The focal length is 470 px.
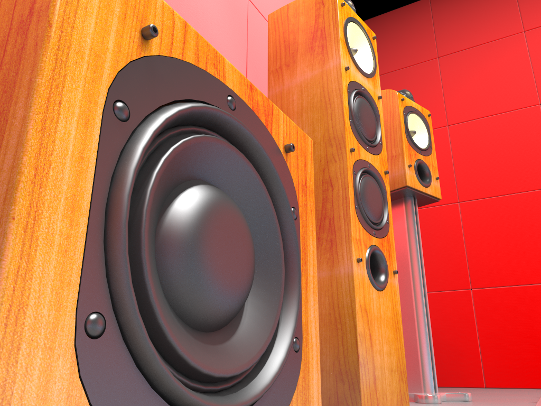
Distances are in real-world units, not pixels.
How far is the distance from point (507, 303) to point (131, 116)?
2572 mm

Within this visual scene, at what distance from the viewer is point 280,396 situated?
41cm

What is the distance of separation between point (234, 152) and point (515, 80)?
2845 millimetres

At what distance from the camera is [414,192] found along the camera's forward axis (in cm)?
154

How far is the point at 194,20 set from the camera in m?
1.52

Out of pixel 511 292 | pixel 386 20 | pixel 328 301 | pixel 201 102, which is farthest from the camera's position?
pixel 386 20

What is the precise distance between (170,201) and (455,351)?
252 cm

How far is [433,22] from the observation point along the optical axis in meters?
3.14

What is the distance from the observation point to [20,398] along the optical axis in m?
0.22

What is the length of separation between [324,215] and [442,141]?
6.91ft

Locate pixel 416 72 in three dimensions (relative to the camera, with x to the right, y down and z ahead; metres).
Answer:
(0.97, -0.86, 3.10)

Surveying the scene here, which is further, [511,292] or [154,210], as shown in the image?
[511,292]

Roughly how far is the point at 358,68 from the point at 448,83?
205 cm

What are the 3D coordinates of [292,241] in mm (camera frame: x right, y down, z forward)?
(22, 40, 477)

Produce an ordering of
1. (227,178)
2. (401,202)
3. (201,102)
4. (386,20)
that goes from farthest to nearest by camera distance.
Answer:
(386,20)
(401,202)
(227,178)
(201,102)

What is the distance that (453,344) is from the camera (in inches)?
98.8

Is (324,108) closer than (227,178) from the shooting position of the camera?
No

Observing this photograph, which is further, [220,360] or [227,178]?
[227,178]

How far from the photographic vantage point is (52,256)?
0.24m

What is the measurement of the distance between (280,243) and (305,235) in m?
0.07

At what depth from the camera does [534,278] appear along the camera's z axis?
7.91 feet

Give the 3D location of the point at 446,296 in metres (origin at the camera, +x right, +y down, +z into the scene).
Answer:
(0.97, 0.52, 2.60)

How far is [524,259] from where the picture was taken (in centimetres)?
246
